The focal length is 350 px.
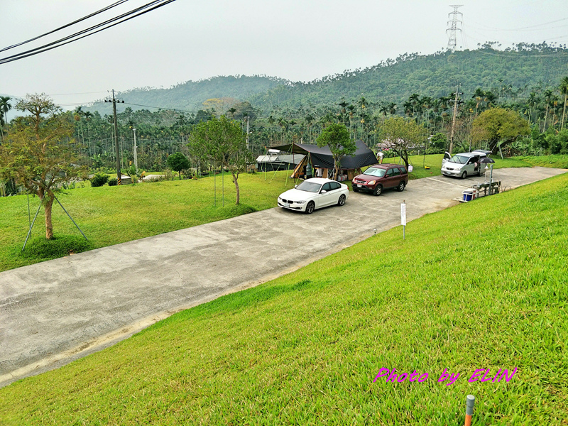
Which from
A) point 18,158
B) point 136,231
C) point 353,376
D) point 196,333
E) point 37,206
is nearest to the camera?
point 353,376

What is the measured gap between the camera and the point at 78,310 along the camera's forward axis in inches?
310

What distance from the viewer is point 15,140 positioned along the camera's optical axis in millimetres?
10992

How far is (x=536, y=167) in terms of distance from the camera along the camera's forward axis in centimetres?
3078

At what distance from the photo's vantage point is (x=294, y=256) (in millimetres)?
11148

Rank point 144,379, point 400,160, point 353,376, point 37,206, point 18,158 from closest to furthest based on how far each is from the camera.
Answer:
point 353,376 < point 144,379 < point 18,158 < point 37,206 < point 400,160

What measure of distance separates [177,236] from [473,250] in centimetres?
1033

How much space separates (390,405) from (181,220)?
534 inches

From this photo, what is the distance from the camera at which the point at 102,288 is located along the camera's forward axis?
29.4ft

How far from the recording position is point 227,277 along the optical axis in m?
9.63

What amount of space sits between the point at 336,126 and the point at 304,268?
1422 centimetres

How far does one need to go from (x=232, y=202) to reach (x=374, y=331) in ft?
49.9

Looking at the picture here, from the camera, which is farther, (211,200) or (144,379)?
(211,200)

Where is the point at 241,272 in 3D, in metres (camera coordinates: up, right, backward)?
(-1.70, -1.23, -9.95)

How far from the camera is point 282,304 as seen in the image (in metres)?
5.79

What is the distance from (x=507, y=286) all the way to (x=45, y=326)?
839 cm

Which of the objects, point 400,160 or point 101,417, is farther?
point 400,160

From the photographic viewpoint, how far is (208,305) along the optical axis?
7.32 metres

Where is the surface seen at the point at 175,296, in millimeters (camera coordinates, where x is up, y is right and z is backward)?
(-2058, -2672, -8578)

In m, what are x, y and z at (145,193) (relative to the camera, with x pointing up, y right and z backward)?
(1.15, -8.17, -20.47)

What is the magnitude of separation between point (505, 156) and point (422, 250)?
3979 centimetres

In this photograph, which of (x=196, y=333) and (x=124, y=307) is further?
(x=124, y=307)

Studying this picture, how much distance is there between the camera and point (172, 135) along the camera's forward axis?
78.6 m
